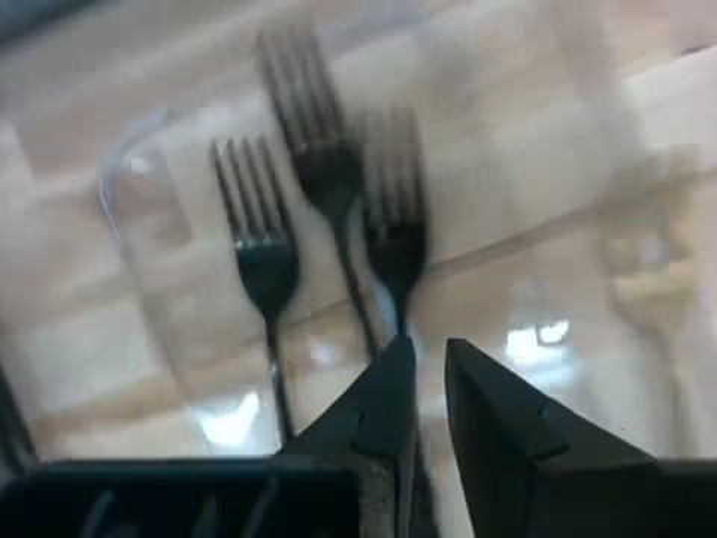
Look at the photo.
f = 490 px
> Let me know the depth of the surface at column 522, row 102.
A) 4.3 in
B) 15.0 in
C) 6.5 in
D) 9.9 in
C)
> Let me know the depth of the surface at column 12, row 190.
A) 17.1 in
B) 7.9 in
B)
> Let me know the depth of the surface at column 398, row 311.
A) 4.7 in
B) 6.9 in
B)
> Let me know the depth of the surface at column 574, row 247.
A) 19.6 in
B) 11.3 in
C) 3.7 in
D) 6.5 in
D)
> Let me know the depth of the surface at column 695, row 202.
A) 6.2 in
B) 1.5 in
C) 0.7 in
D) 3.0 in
A)
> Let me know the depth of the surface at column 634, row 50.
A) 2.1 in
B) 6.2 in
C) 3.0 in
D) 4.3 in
B)
